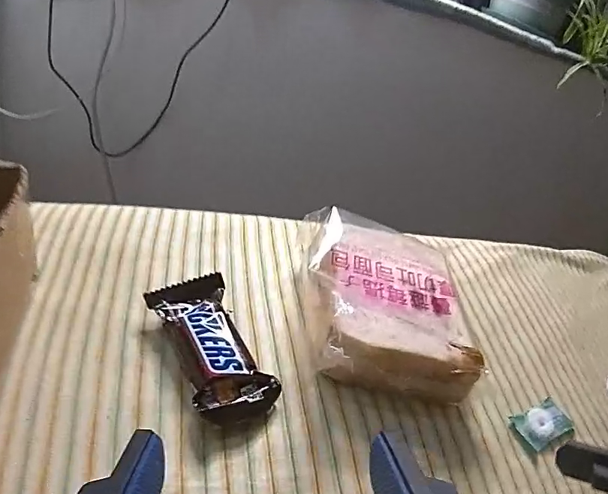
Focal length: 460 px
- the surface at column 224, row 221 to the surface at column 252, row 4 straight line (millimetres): 365
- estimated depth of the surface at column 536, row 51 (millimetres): 605
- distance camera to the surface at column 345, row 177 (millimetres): 691
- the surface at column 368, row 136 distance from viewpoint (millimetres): 658
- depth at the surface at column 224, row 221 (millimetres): 309
